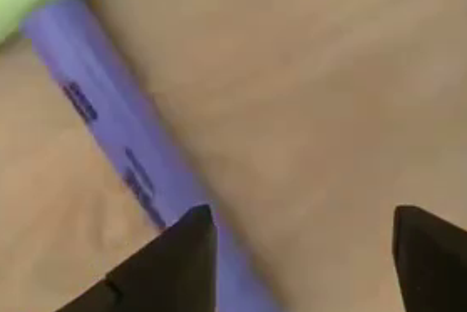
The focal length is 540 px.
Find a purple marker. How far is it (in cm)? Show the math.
Position in the image: (62, 27)
Opposite edges: (139, 201), (188, 168)
Size in the image = √((188 - 139)² + (201 - 168)²) = 59 px
Physical size ≈ 1.6 cm
Distance = focal length · physical size / size in the image = 540 · 1.6 / 59 = 14.6 cm
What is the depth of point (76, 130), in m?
0.161
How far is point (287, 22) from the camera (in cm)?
15.6
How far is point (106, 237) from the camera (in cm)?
16.8
